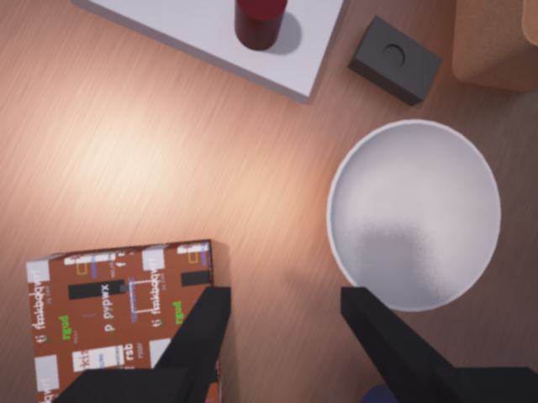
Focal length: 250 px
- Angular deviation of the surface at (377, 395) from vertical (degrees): 10
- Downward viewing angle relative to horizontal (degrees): 82
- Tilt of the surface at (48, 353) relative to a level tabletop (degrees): 0
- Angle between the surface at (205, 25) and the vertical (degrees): 90
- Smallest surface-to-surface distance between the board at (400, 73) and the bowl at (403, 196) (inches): 1.4
